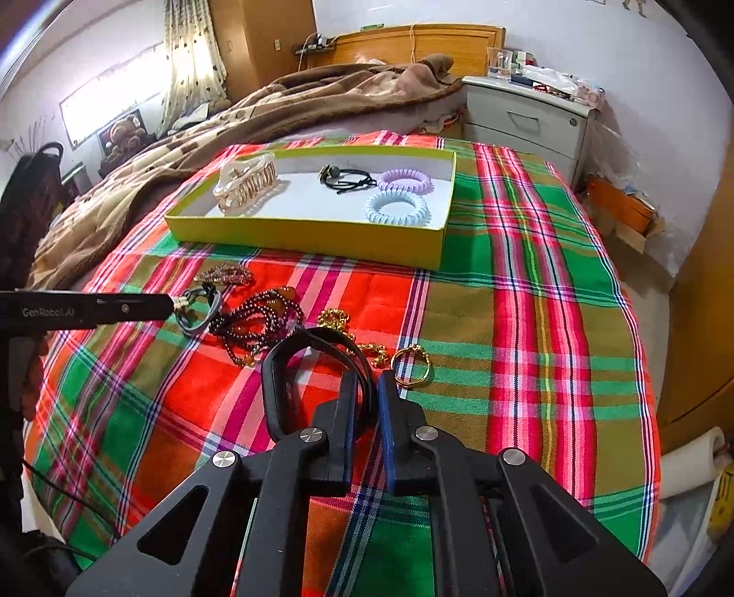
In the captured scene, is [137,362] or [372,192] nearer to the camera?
[137,362]

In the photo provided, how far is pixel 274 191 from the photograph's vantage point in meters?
0.286

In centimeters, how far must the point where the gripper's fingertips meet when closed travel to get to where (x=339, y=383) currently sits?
2.0

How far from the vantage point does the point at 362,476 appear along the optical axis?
0.354 ft

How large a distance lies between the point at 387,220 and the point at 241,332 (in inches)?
5.38

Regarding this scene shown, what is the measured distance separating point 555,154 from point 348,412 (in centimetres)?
88.6

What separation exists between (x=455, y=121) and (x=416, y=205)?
2.623 ft

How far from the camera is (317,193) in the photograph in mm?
269

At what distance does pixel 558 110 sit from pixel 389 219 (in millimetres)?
742

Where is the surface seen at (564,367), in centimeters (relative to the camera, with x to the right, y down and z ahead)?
(11.4, 3.4, 12.9)

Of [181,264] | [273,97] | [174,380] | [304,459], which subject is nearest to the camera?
[304,459]

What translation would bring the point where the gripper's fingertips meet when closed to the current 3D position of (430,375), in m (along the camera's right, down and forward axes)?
(0.033, -0.002, 0.011)

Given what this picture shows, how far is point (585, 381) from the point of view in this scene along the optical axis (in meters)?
0.122

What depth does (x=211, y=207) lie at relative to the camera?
0.950ft

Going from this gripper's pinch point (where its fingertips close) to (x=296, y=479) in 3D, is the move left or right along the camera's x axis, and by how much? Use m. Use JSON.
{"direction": "left", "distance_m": 0.017}

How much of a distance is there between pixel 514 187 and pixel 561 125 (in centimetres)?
59.3

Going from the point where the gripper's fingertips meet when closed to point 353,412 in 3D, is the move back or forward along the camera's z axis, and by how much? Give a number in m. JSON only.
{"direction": "back", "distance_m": 0.043}

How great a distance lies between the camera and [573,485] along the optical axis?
0.288 ft

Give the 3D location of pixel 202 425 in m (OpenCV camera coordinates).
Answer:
(-0.089, 0.064, 0.127)

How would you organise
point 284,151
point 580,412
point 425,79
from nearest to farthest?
point 580,412, point 284,151, point 425,79

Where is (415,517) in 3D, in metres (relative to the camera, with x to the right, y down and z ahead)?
(0.021, 0.088, 0.094)

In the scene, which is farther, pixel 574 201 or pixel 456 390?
pixel 574 201

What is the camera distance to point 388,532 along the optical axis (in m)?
0.091

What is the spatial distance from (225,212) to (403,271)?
0.654 feet

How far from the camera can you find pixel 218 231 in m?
0.220

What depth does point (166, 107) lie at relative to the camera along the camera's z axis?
142.4 cm

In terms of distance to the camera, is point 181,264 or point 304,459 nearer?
point 304,459
